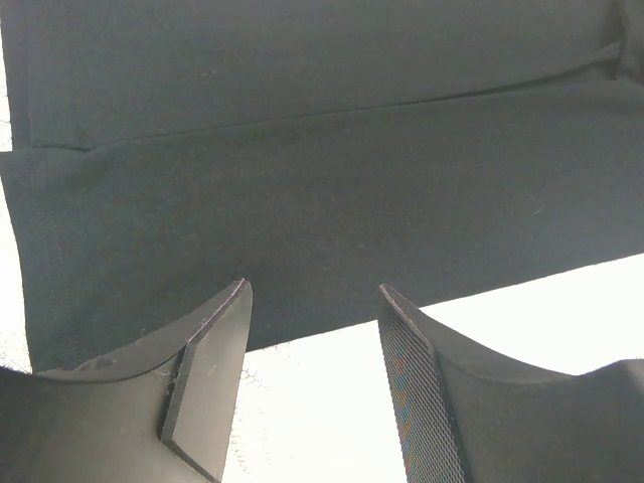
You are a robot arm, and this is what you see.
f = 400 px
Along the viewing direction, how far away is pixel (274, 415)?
8.6 inches.

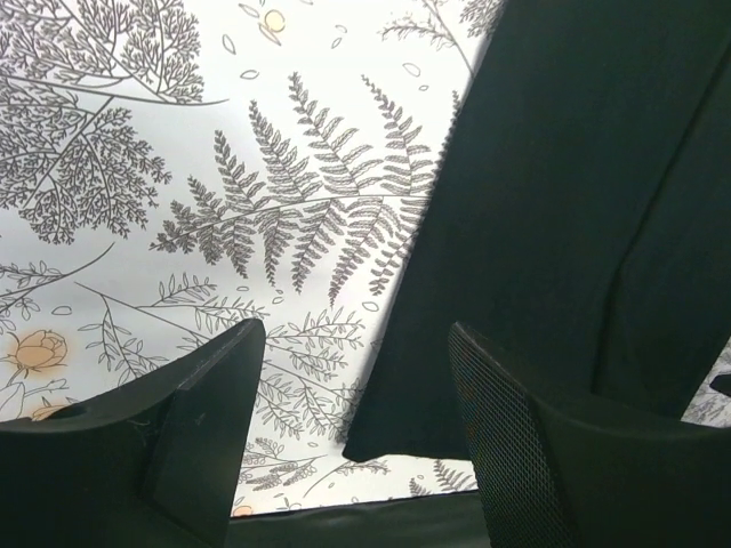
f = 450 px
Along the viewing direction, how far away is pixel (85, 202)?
6.6 inches.

